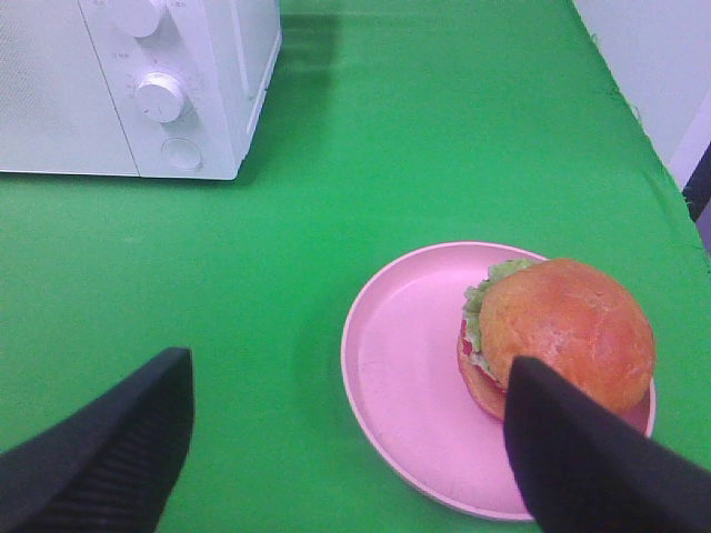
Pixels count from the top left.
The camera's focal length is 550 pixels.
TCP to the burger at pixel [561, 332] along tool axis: 17.1 cm
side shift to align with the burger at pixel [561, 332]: Right: 11.9 cm
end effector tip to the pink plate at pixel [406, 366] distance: 28.2 cm
